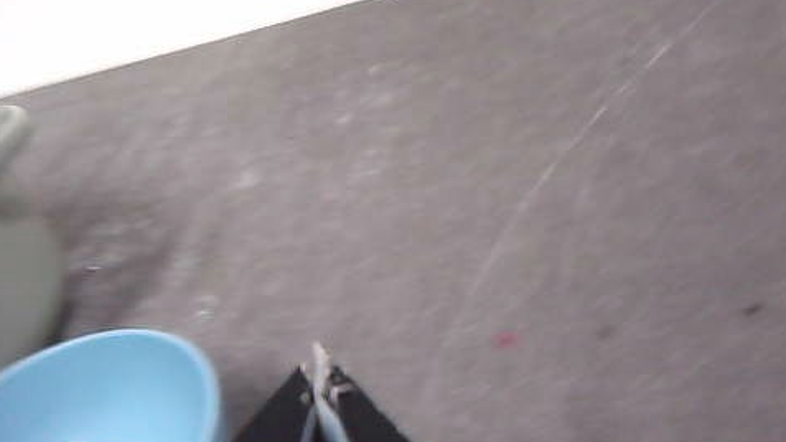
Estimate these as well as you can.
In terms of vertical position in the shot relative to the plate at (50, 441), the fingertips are further up.
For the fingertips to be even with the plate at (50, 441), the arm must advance 13.0 cm.
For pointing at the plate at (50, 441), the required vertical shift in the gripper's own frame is down.
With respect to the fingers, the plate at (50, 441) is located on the left.
